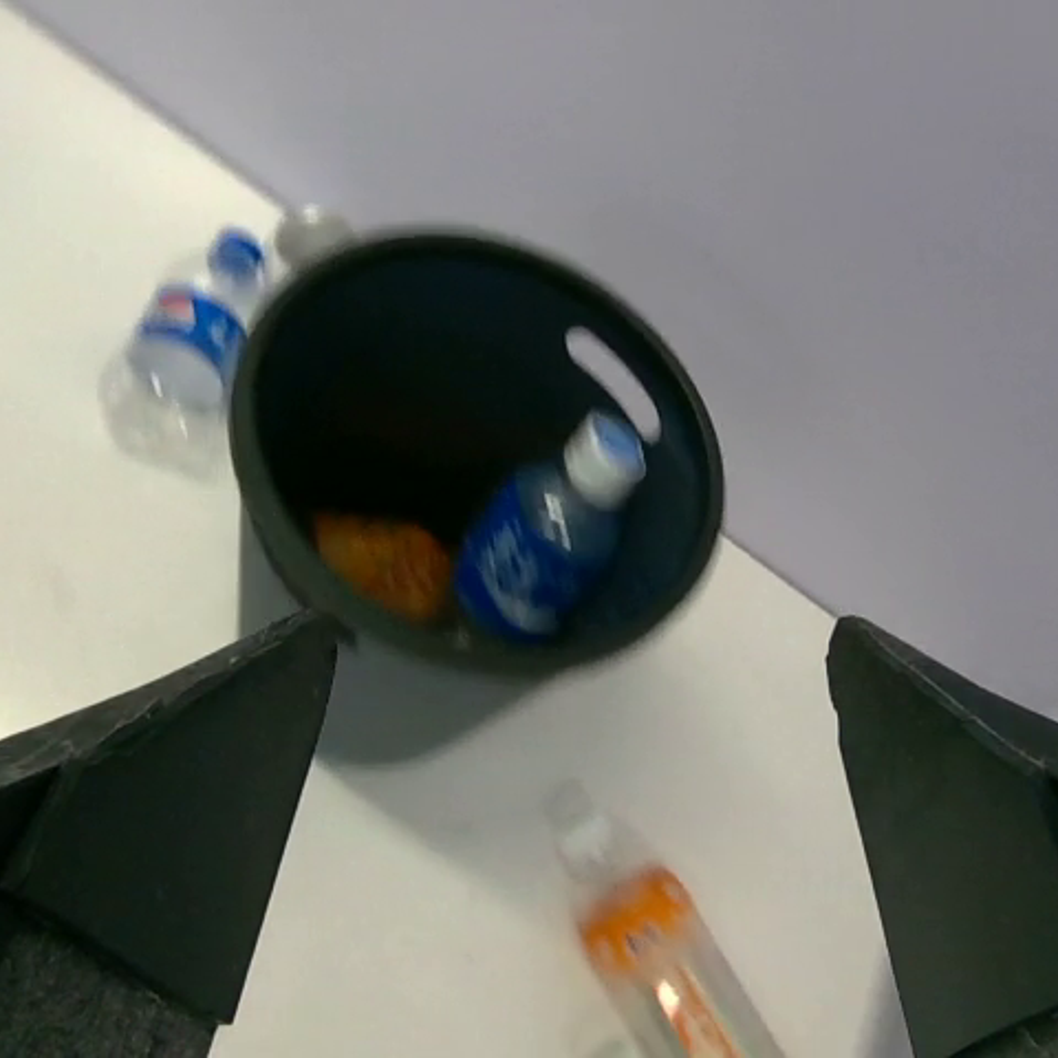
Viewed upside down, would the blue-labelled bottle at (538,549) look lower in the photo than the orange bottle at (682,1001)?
Yes
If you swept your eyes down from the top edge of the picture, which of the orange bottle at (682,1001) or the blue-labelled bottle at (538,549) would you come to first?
The blue-labelled bottle
